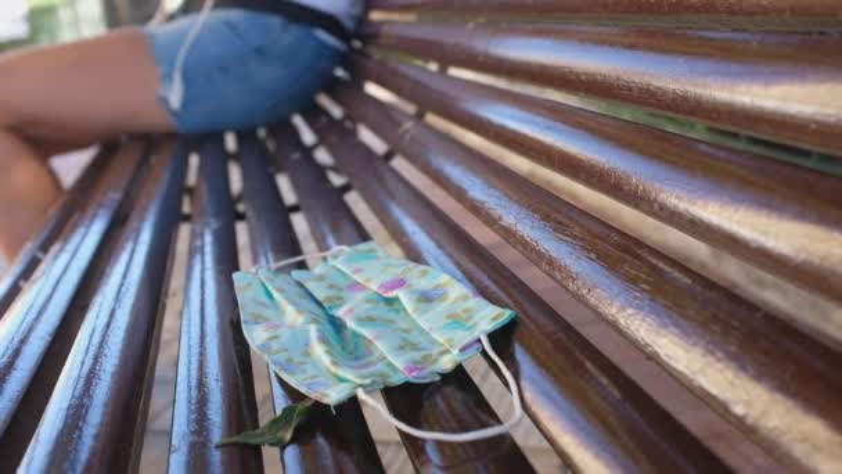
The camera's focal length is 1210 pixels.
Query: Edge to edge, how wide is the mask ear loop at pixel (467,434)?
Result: ~7.6 centimetres.
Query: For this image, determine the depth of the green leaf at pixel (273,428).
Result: ~73.1 centimetres.
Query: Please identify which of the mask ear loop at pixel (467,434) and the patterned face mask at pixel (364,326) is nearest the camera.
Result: The mask ear loop.
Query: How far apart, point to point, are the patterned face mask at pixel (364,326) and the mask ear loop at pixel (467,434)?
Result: ~16.0 centimetres.
